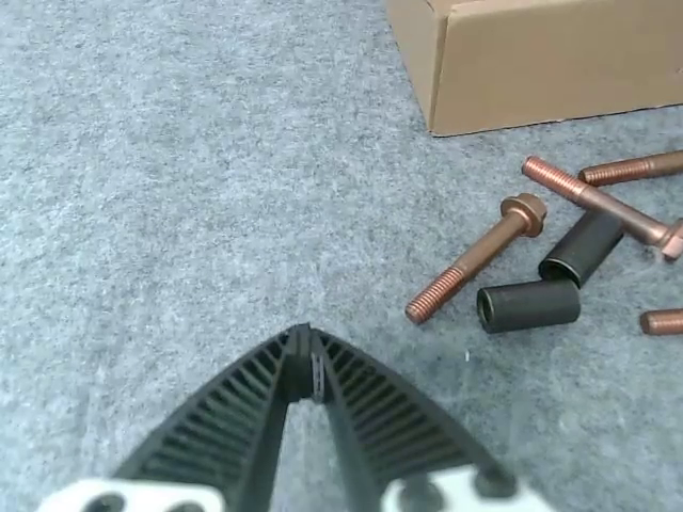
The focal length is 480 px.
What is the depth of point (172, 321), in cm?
19.9
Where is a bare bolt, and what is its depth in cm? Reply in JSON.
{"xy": [665, 322], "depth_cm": 18.1}
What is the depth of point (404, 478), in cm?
7.6
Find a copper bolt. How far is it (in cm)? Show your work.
Pixel: (523, 212)
Edges: (409, 302), (541, 202)
Apparent size = sqrt((541 - 409)**2 + (302 - 202)**2) = 166 px
Actual size ~ 7.0 cm
Distance from the camera = focal length * actual size / apparent size = 480 * 7.0 / 166 = 20.2 cm
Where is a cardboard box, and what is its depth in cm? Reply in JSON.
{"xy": [492, 64], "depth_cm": 21.0}
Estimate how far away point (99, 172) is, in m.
0.243
